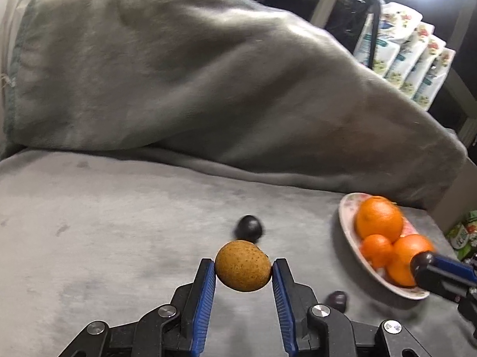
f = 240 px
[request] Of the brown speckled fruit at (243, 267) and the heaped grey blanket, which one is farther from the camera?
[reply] Probably the heaped grey blanket.
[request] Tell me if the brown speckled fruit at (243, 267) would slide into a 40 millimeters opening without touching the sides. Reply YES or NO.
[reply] YES
